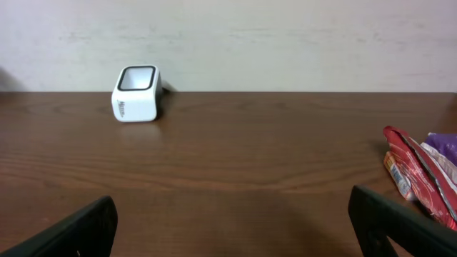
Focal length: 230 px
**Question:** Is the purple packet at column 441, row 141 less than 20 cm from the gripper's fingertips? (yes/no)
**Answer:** No.

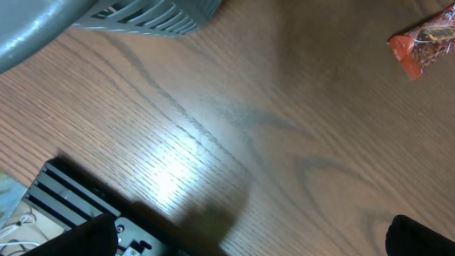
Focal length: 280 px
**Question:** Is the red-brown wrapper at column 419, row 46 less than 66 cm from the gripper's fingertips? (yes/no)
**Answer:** Yes.

